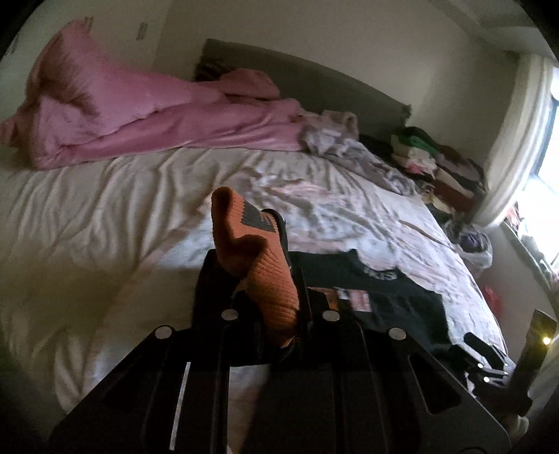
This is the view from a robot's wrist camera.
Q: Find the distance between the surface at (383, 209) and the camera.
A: Approximately 0.760 m.
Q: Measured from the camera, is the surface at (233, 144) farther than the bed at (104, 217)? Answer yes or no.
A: yes
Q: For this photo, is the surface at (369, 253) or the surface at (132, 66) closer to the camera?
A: The surface at (369, 253), it seems.
